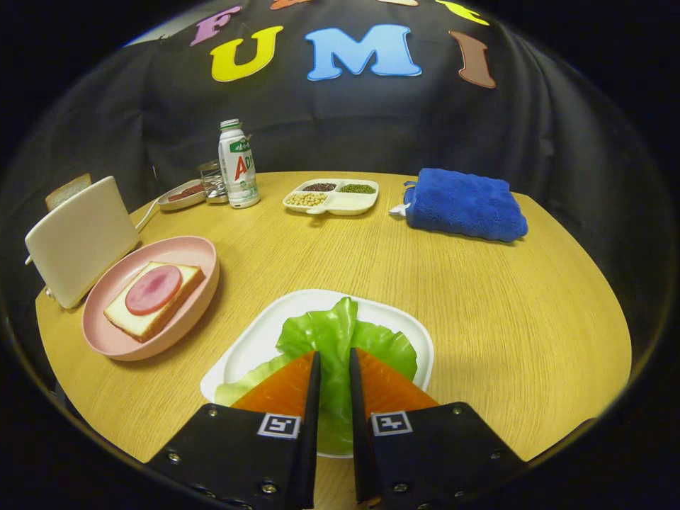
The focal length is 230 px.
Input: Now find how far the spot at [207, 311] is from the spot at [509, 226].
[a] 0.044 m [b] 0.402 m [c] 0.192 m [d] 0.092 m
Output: [b]
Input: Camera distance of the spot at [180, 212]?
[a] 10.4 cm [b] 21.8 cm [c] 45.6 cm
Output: [c]
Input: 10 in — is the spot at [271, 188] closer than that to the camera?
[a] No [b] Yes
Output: [a]
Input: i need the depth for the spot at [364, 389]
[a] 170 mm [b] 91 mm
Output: [b]
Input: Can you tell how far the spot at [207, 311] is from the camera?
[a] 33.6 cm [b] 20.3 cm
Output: [b]
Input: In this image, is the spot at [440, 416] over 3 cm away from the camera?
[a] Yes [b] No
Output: [a]
